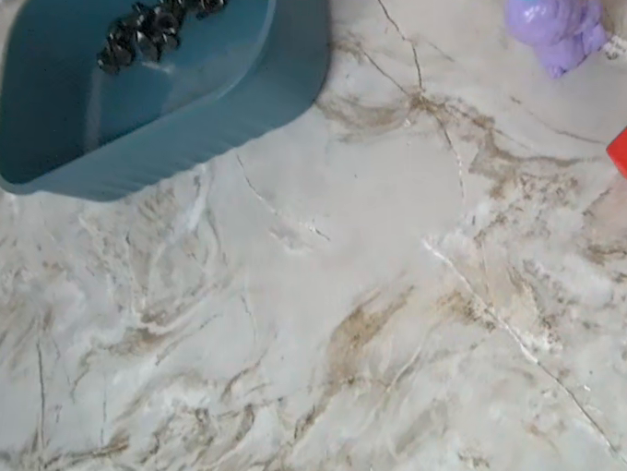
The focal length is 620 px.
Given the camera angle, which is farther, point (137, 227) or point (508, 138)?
point (137, 227)

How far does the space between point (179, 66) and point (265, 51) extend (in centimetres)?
16.5

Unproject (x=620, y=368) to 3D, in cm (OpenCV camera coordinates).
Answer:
(13.1, 5.4, 24.7)

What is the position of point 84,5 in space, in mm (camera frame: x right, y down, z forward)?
(-162, -162, 515)

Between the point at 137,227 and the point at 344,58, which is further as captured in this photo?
the point at 137,227

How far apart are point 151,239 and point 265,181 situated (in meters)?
0.099

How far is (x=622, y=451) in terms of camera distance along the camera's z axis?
0.789 feet

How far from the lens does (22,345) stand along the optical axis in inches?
20.49

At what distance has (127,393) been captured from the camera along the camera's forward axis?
1.440 feet

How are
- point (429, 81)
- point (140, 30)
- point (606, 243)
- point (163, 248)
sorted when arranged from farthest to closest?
point (140, 30), point (163, 248), point (429, 81), point (606, 243)

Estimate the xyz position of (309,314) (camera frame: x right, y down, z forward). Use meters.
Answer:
(0.001, 0.040, 0.361)

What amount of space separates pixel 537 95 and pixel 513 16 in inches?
1.98

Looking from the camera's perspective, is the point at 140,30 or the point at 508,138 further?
the point at 140,30

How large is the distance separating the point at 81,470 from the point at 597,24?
39.6 cm

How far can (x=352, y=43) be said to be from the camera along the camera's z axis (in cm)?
38.9

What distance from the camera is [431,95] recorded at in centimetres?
34.2

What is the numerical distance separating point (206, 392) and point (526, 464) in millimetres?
199

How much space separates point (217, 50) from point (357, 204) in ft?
0.584

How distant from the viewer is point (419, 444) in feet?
0.989

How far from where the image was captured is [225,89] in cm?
35.1

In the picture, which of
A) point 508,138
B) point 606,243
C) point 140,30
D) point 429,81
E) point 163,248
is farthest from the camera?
point 140,30

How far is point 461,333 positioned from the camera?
29.9 centimetres

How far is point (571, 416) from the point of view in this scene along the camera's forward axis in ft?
0.844
